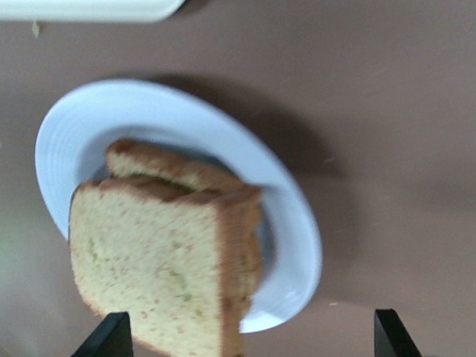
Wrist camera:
Query: How far forward is the plate at (104,111), measured from the fingertips along where the gripper points? No need to be exact.
Result: 11 cm
Query: How far must the end effector travel sideways and vertically to aim directly at the plate at (104,111)? No need to be exact.
Result: left by 10 cm; up by 8 cm
